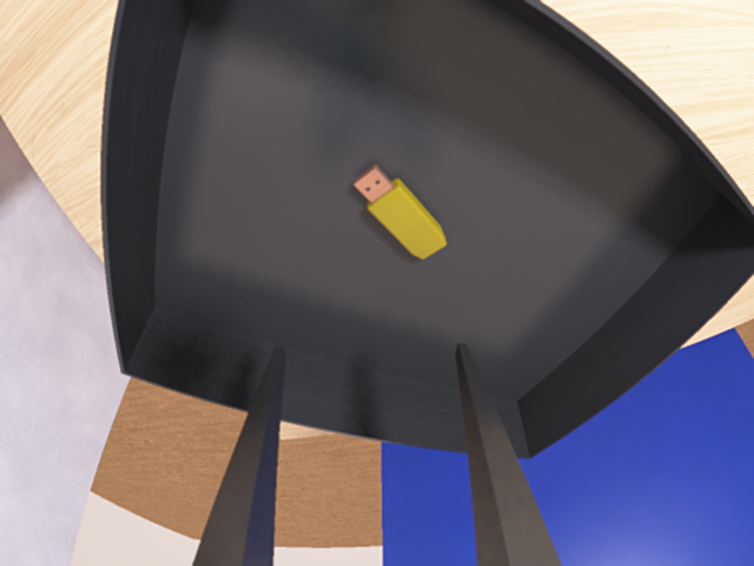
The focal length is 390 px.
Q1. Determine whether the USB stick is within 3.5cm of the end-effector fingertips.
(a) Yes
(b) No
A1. b

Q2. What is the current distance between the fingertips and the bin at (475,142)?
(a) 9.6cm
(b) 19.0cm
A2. a

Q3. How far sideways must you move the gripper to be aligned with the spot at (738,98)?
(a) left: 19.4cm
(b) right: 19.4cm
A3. b

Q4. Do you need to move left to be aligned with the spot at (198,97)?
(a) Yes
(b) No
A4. a

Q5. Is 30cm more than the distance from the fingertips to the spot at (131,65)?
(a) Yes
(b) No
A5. a

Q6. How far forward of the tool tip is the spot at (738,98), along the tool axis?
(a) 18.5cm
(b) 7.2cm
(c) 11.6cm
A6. b

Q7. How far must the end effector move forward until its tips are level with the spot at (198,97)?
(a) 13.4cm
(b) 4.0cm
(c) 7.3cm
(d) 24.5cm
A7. c

